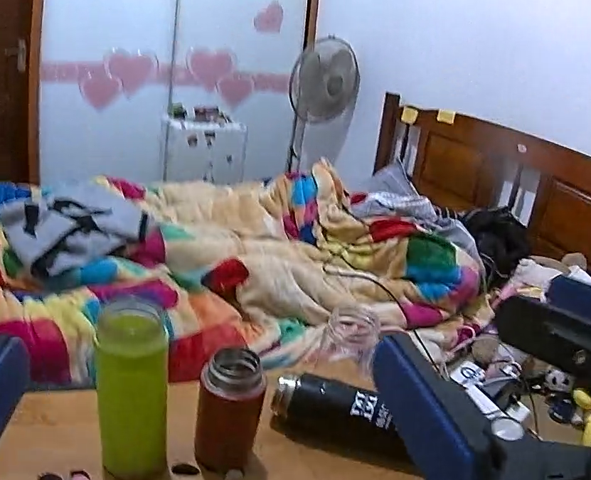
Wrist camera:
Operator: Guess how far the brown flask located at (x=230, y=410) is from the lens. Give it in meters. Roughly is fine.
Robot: About 0.36 meters from the camera.
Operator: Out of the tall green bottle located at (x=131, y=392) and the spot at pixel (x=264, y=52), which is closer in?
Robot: Pretty sure it's the tall green bottle located at (x=131, y=392).
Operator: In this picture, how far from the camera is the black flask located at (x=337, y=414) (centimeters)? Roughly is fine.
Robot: It's about 44 centimeters away.
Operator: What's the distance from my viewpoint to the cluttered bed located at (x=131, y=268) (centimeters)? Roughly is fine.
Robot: About 82 centimeters from the camera.
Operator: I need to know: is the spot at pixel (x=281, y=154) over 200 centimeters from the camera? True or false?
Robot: true
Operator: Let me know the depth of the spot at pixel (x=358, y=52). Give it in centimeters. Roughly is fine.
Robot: About 209 centimeters from the camera.
